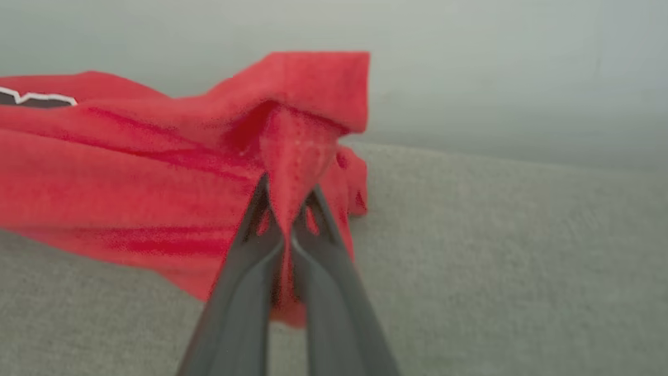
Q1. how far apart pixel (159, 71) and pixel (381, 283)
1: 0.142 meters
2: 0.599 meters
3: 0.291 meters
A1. 3

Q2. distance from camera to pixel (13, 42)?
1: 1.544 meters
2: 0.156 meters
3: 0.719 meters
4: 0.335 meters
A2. 4

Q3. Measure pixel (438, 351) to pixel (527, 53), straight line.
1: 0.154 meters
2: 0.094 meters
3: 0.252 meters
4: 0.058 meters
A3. 3

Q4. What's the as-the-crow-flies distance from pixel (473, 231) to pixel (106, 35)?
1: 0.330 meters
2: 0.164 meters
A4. 1

